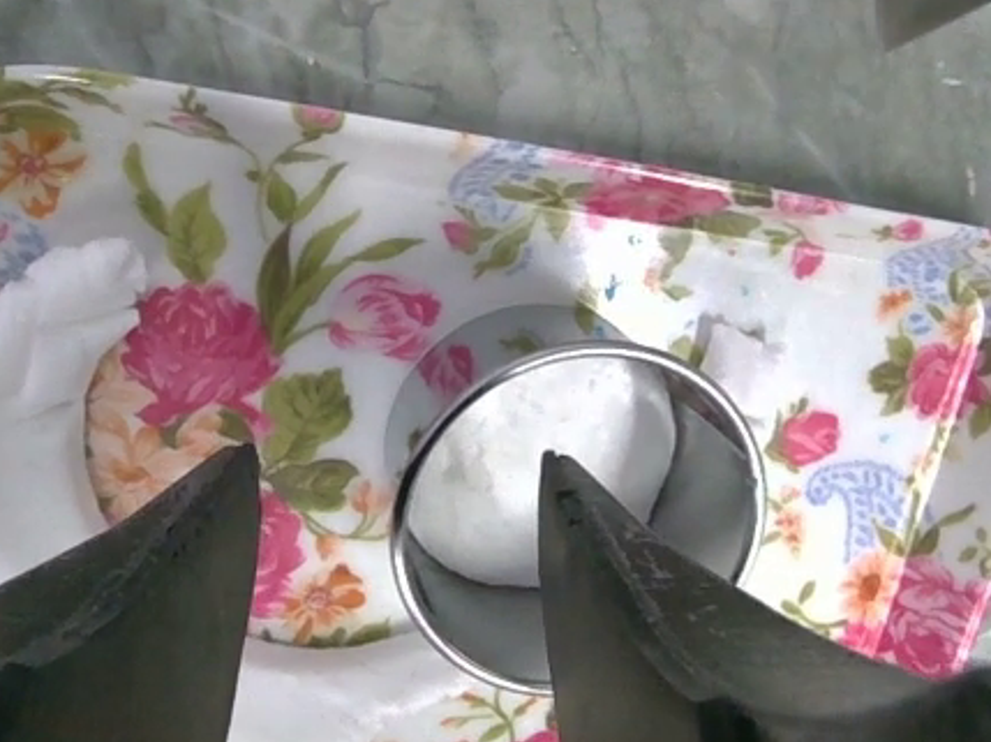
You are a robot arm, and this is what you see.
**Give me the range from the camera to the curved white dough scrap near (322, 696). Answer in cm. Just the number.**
19

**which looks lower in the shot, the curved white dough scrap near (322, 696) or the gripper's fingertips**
the curved white dough scrap near (322, 696)

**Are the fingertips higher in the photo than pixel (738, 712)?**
yes

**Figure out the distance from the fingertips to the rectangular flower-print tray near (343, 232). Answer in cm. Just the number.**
5

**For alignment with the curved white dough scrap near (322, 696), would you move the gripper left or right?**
left

